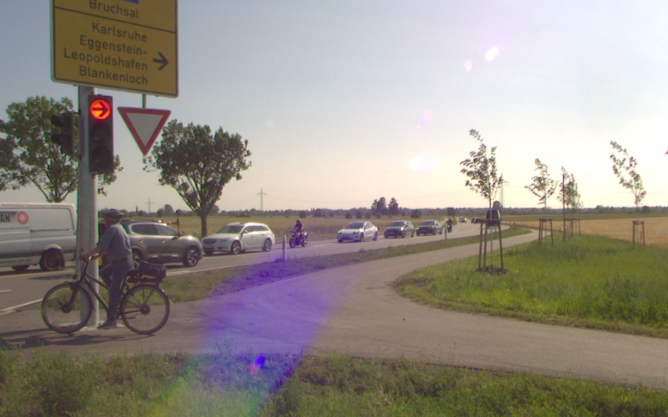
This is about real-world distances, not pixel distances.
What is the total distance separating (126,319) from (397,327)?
4302 millimetres

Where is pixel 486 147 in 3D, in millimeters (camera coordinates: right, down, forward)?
(5403, -2079, 21438)

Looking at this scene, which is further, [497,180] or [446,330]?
[497,180]

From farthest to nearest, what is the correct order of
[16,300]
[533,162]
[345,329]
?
1. [533,162]
2. [16,300]
3. [345,329]

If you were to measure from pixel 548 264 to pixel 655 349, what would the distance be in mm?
16647

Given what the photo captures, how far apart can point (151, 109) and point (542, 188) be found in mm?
27332

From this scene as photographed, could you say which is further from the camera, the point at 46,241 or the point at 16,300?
the point at 46,241

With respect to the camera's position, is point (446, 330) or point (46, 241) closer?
point (446, 330)

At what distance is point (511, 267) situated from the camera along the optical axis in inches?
926

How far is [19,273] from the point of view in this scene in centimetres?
1937

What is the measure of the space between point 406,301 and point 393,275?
20.4ft

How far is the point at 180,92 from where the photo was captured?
999 centimetres

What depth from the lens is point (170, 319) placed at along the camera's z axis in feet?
29.2

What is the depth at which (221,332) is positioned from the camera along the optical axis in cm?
922

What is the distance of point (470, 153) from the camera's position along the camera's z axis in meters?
21.6

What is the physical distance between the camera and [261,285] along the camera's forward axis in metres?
16.5

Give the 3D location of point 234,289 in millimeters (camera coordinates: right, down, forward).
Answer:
(-2582, 2007, 15558)

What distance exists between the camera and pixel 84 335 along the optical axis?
8564 millimetres

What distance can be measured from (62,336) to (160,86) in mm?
4049

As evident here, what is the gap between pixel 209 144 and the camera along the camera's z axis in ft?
157

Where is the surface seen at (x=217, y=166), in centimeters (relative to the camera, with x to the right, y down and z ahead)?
(-970, -336, 5008)

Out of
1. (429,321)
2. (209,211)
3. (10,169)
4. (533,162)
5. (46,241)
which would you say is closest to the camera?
(429,321)

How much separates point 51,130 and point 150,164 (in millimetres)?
11705
